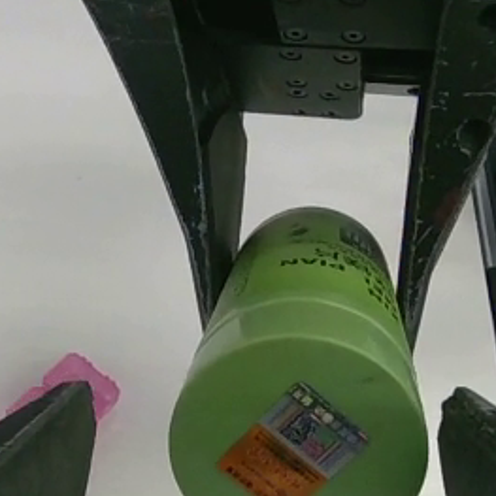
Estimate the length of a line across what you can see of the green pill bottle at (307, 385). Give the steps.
Physical span ≈ 4.5 cm
Edges: (201, 344), (426, 432)
Apparent span = √((426 - 201)² + (432 - 344)²) = 242 px
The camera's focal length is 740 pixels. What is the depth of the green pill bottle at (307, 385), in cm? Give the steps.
Depth = focal length · physical span / apparent span = 740 · 4.5 / 242 = 13.8 cm
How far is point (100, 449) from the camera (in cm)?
42.8
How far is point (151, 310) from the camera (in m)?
0.48
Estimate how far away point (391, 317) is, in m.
0.16
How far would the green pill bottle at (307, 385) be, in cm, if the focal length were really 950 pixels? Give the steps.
Depth = focal length · physical span / apparent span = 950 · 4.5 / 242 = 17.7 cm
